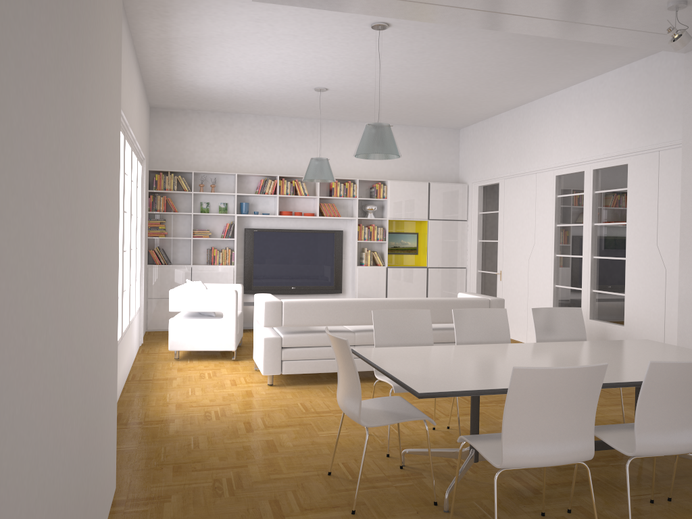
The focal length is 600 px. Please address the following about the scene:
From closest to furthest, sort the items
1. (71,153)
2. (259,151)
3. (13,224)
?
1. (13,224)
2. (71,153)
3. (259,151)

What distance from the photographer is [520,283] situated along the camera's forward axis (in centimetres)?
889

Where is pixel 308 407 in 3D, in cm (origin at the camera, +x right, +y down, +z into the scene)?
(-32, 139, 518)

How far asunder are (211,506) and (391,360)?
1.31 meters

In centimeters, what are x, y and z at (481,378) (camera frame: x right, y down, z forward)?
(73, 71, 324)

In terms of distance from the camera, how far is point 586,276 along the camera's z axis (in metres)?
7.43

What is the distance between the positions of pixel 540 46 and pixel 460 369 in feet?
13.7

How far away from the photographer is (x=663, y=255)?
245 inches

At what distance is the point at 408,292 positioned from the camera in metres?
10.3

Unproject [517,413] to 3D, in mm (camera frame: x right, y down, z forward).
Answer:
(756, 734, 2633)

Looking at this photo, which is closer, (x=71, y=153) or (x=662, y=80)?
(x=71, y=153)

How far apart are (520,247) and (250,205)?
14.2ft

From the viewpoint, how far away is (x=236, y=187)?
9.50m

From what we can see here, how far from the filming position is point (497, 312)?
481 centimetres

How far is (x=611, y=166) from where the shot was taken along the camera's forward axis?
7.03 meters

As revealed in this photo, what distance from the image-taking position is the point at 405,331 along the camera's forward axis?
4.58m

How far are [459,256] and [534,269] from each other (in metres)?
2.10

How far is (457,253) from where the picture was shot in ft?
34.4

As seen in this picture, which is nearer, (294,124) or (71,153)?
(71,153)

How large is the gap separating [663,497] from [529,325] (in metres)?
5.23

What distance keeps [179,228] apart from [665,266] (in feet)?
22.5

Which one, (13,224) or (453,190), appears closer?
(13,224)

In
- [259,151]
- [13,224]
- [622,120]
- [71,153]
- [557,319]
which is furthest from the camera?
[259,151]
